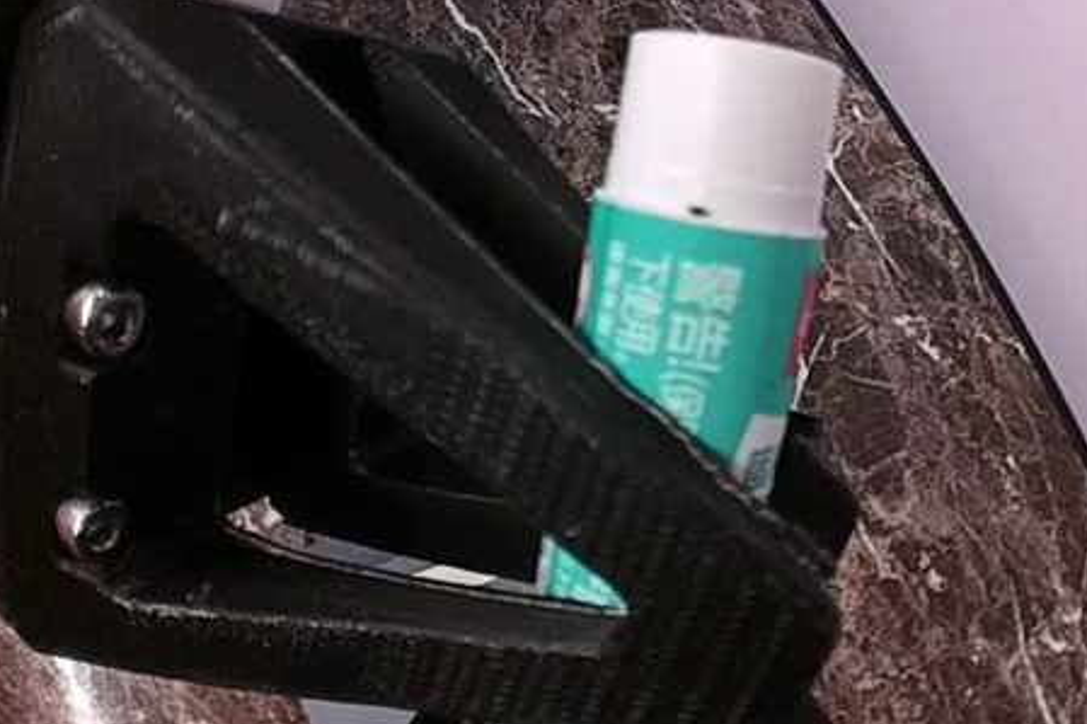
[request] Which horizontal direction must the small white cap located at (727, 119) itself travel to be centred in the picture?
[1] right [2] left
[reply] 2
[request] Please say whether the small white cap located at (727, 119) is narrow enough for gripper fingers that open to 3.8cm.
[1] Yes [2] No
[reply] 1
